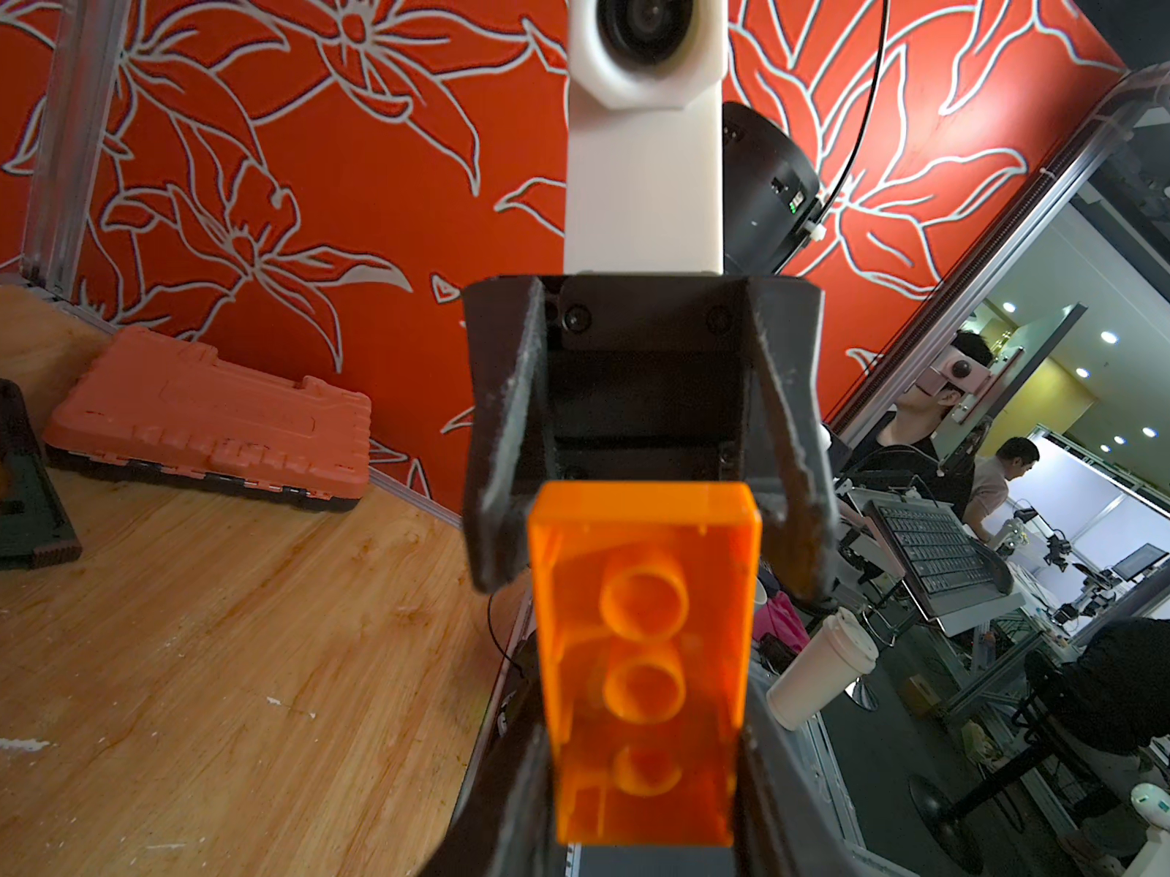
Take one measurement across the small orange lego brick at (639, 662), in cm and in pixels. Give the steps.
Real span ~ 3.3 cm
Opposite edges: (541, 662), (747, 664)
Apparent span = sqrt((747 - 541)**2 + (664 - 662)**2) = 206 px
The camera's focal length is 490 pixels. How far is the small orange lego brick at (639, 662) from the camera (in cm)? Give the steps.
Distance = focal length * real span / apparent span = 490 * 3.3 / 206 = 7.8 cm
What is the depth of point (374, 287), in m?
0.69
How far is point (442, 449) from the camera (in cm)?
77.7
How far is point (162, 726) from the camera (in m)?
0.38
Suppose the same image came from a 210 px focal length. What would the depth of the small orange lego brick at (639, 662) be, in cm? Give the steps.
Distance = focal length * real span / apparent span = 210 * 3.3 / 206 = 3.4 cm
